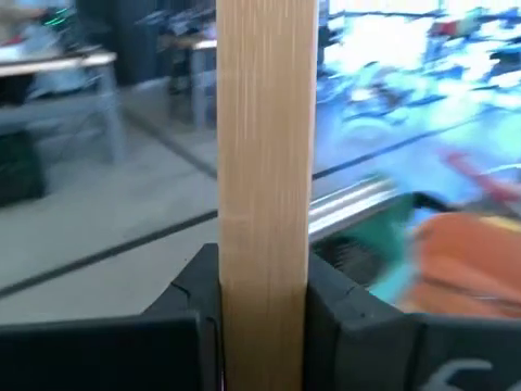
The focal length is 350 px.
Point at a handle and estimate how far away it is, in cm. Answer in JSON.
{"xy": [267, 163], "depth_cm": 7.6}
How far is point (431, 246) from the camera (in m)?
0.520
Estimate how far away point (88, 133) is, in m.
3.310
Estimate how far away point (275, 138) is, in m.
0.075
